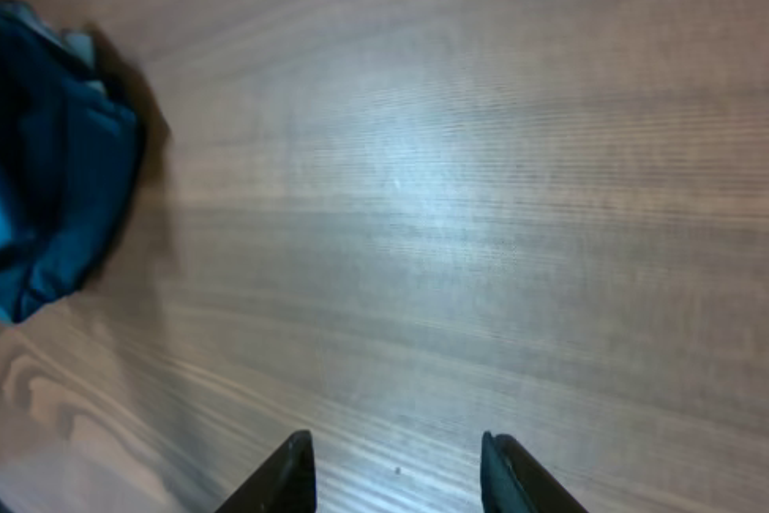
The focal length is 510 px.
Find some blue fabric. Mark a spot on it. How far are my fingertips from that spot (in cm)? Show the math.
Where the fingertips would meet: at (409, 456), depth ≈ 9.5 cm
Blue fabric: at (24, 141), depth ≈ 42.1 cm
Ahead = object depth - fingertip depth = 42.1 - 9.5 = 32.6 cm
Right of the fingertips ≈ -32.0 cm
Down from the fingertips ≈ -14.1 cm
Total distance = √(ahead² + right² + down²) = √(32.6² + (-32.0)² + (-14.1)²) = 47.8 cm
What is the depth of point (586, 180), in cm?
24.3
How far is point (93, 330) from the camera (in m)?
0.54
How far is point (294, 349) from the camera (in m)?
0.36
